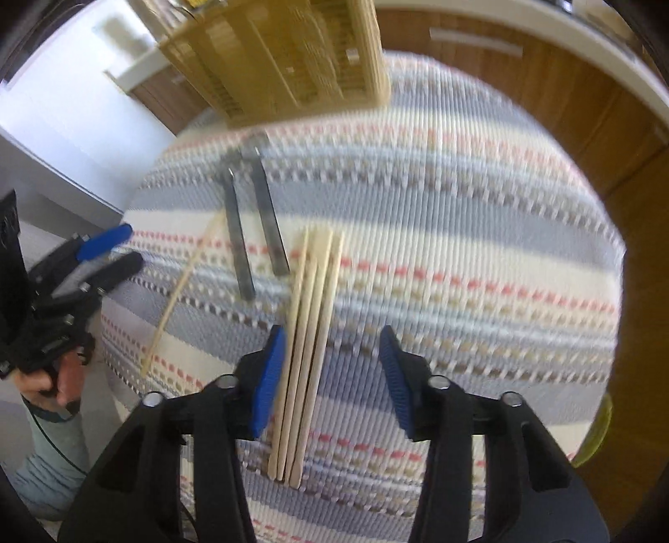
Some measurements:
Q: What is the distance between the spot at 526,194 and the spot at 517,322, measured point to point? (in centimetres) Format: JSON
A: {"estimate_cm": 10.1}
Q: How far are the spot at 306,296 and the spot at 315,115 from each other? (in centimetres) Format: JSON
A: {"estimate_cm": 17.6}
Q: From where this photo was taken, how far away is the spot at 306,296? (in centimetres) Format: JSON
A: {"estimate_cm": 17.8}
Q: Roughly how far is the spot at 302,356 from the spot at 488,275 in the actual scene? (in centimetres) Format: JSON
A: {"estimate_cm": 13.9}
Q: What's the depth of the spot at 301,438 in this frame? (in centimetres) Format: JSON
A: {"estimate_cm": 15.4}
Q: is the spot at 517,322 nearer to camera compared to the spot at 315,115
Format: JSON
A: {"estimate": true}
Q: Judge whether the spot at 488,275 lies more than 9cm away from the camera. Format: JSON
A: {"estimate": true}
